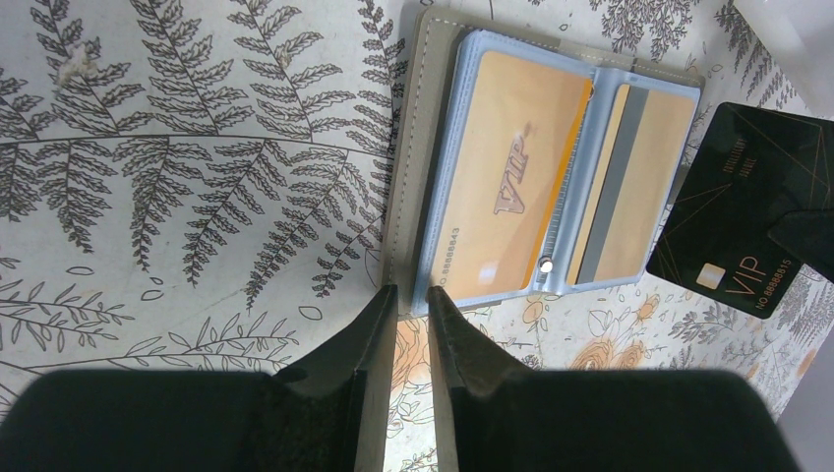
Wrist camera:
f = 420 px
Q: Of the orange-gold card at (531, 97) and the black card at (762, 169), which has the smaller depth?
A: the orange-gold card
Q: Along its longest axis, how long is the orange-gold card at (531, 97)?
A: 0.085 metres
